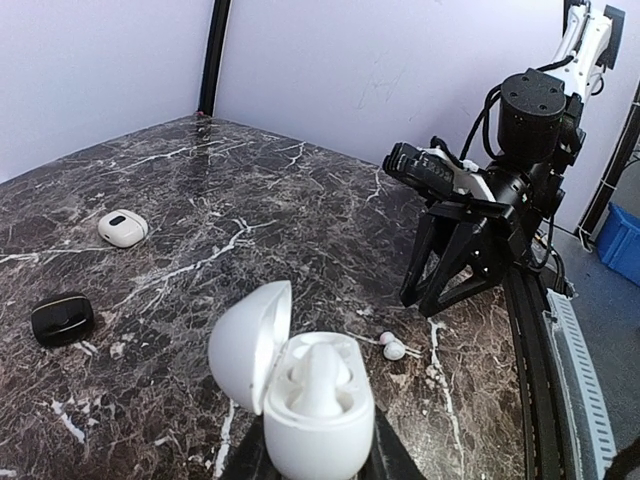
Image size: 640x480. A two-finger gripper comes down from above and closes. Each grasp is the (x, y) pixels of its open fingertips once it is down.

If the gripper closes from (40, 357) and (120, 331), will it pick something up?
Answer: No

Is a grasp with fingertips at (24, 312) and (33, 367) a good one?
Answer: No

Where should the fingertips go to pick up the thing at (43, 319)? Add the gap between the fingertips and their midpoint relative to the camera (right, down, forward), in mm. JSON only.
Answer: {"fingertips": [[28, 344], [105, 322]], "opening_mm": 69, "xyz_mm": [-189, 71, 211]}

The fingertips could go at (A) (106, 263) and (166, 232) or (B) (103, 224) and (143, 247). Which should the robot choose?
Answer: B

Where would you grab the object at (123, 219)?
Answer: [[89, 239], [156, 230]]

